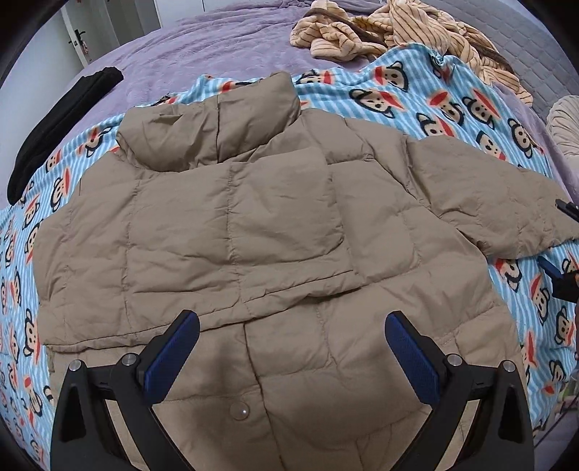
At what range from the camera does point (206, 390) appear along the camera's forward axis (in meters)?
0.130

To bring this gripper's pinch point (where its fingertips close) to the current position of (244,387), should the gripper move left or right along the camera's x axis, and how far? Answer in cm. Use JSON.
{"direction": "left", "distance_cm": 3.3}

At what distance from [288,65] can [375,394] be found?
539 mm

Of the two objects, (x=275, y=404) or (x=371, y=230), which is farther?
(x=371, y=230)

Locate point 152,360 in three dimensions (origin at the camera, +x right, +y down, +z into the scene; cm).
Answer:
(-5.2, 4.3, 6.4)

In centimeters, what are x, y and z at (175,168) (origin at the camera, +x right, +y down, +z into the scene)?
(-12.7, -8.6, 21.0)

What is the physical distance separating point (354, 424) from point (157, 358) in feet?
0.447

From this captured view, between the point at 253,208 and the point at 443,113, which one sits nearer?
the point at 253,208

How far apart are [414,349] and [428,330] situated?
0.104 meters

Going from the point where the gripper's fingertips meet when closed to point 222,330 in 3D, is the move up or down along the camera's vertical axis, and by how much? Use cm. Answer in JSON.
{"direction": "down", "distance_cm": 2.7}

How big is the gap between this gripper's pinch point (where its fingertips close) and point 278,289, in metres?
0.040

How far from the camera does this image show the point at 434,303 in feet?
0.516

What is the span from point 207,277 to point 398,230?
16.9 cm

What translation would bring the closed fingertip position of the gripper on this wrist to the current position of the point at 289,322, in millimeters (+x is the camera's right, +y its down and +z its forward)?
(-1, 22, 29)

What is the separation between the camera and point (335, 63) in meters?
0.345

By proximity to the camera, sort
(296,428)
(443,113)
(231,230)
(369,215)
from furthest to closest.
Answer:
(443,113) > (369,215) > (231,230) > (296,428)

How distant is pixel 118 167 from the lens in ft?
0.629

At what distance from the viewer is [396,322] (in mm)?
98

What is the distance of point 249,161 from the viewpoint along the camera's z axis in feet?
0.741

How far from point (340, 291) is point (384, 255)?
51mm

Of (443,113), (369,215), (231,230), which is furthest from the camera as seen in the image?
(443,113)

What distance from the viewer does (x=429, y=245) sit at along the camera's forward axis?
0.589 ft

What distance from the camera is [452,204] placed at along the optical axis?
0.188 m

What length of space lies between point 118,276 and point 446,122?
18.52 inches

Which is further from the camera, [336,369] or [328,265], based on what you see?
[328,265]

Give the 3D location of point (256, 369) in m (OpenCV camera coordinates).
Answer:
(-0.025, 0.088, 0.143)

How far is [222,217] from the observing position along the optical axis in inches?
6.88
